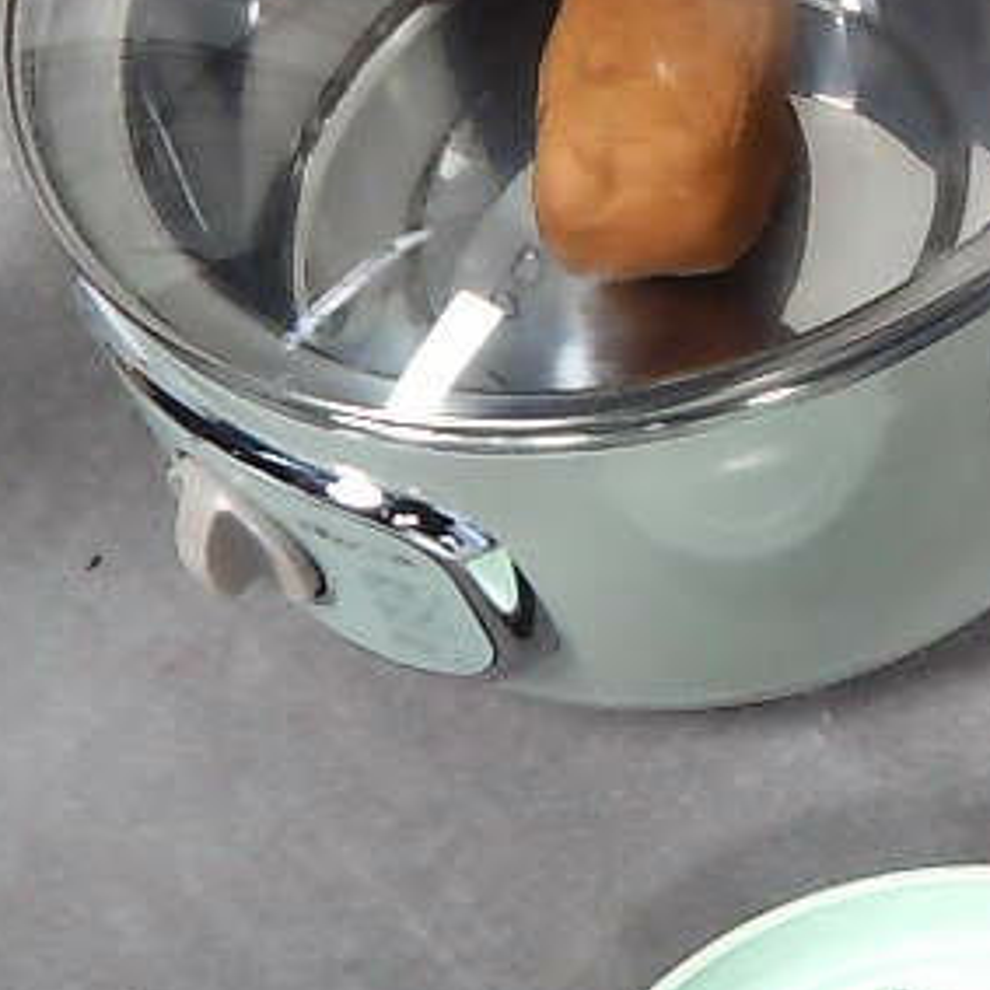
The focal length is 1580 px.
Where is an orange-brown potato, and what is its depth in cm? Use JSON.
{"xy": [666, 120], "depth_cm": 32.7}
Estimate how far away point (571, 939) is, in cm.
36.5
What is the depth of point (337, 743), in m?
0.400
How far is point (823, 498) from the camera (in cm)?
27.6
